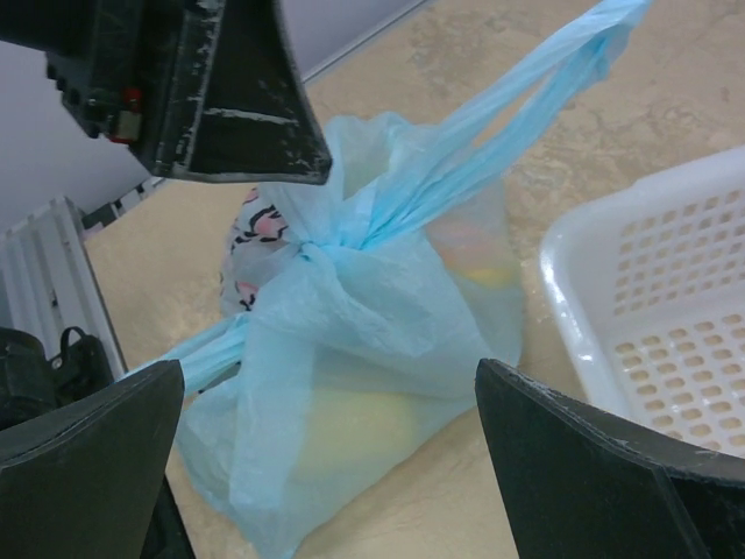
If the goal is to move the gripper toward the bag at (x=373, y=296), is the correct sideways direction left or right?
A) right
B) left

A)

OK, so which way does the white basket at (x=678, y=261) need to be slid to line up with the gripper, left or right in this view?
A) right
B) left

B)

